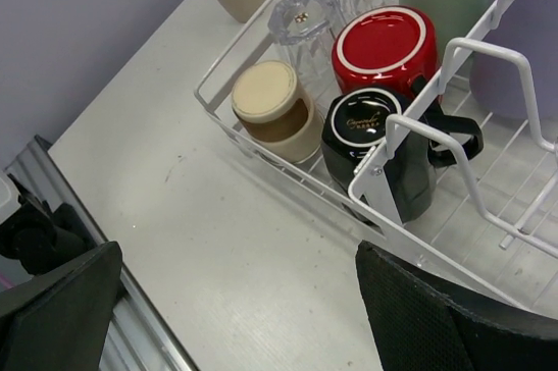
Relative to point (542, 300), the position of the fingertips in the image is higher.
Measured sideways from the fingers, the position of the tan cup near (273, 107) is 0.03 metres right.
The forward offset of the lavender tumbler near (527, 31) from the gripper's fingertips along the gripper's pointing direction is 0.17 metres.
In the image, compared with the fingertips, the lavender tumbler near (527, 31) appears higher.
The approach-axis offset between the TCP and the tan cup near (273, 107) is 0.19 metres.
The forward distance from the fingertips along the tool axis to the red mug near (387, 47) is 0.21 metres.
